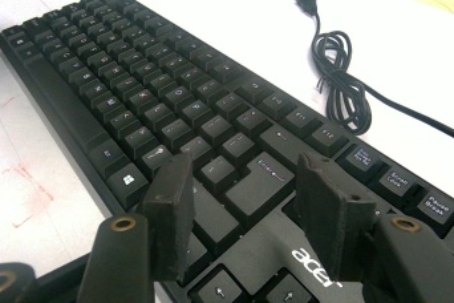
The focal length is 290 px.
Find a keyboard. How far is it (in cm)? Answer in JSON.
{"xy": [145, 97], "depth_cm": 18.7}
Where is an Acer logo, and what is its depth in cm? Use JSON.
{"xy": [312, 266], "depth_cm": 12.2}
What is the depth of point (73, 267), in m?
0.065
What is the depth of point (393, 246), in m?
0.062
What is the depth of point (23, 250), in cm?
14.7
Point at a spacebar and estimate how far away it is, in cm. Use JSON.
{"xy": [90, 136], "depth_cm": 17.0}
